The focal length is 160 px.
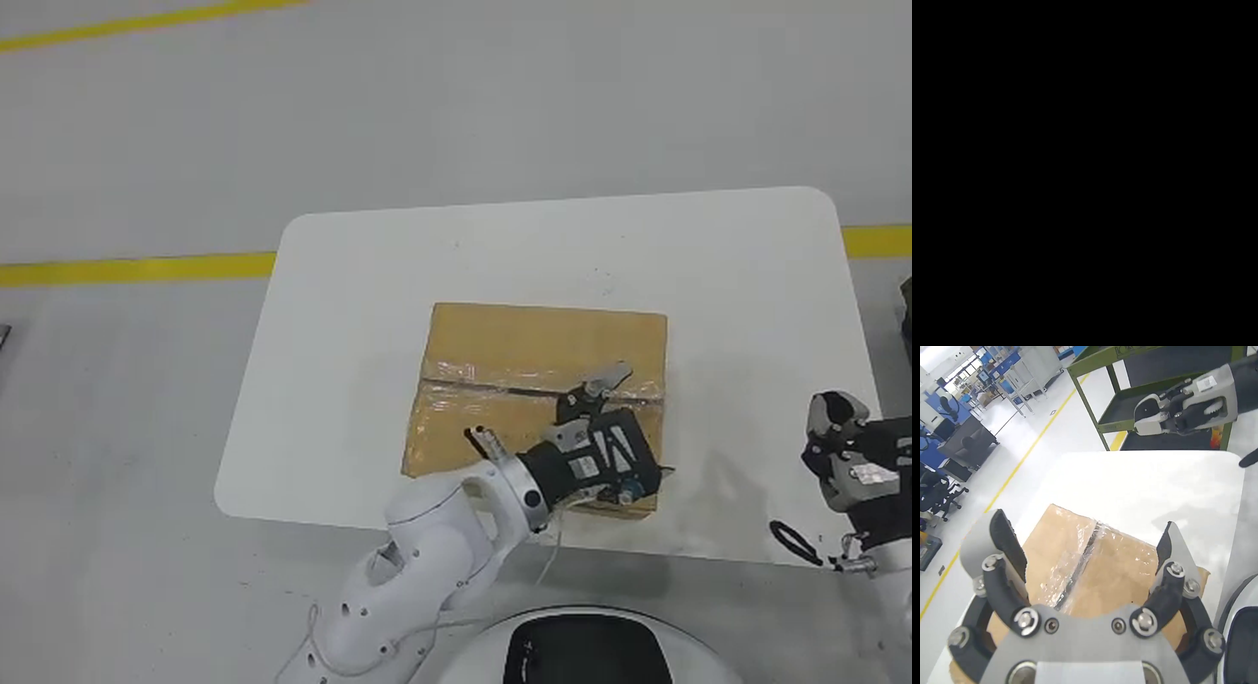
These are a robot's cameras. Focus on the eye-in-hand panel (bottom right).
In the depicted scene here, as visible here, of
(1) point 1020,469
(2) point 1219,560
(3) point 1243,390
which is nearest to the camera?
(3) point 1243,390

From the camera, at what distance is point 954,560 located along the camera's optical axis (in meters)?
1.765

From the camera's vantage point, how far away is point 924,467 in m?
2.227

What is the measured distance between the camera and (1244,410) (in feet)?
0.496

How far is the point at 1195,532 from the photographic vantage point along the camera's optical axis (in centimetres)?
30.4

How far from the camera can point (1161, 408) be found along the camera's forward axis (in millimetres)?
212

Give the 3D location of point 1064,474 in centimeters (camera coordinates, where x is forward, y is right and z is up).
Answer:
(58.3, -9.3, 15.0)

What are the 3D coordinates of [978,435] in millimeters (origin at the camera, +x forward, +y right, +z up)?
(2799, -2060, 1485)

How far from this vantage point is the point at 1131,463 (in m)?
0.461

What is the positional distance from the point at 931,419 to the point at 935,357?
3048mm

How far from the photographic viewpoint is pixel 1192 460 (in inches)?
14.93

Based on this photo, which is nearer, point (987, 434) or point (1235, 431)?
point (1235, 431)

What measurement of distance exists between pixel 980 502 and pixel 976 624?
2.633m

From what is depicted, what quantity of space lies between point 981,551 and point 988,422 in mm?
5885

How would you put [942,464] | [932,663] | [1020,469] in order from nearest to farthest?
1. [932,663]
2. [1020,469]
3. [942,464]

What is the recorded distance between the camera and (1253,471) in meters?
0.855

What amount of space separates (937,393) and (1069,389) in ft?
7.408

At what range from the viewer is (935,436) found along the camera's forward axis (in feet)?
8.185

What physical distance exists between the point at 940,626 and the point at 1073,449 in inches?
88.11

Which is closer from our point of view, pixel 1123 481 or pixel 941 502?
pixel 1123 481

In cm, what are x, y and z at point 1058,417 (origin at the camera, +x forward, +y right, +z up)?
(246.4, -49.0, 156.9)

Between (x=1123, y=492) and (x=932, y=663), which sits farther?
(x=932, y=663)

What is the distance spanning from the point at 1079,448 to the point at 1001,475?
1365mm
